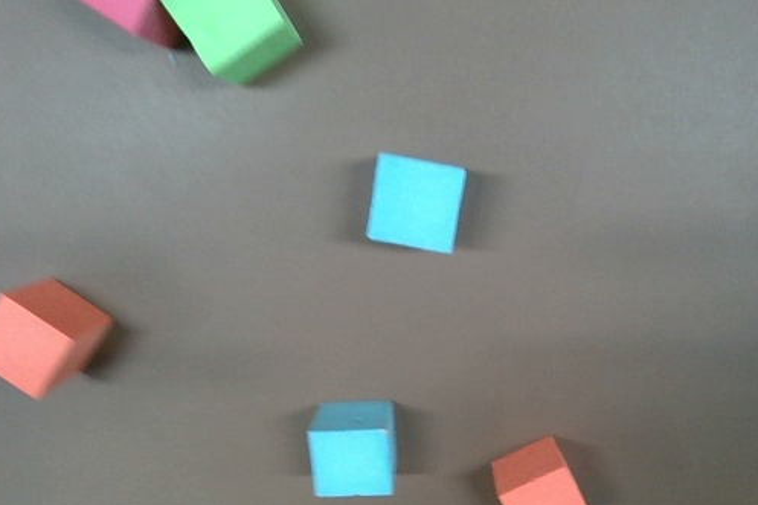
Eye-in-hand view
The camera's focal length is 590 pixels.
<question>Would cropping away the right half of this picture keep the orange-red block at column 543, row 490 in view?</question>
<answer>No.</answer>
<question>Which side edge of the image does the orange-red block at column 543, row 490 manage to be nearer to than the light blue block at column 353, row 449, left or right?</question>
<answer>Right.</answer>
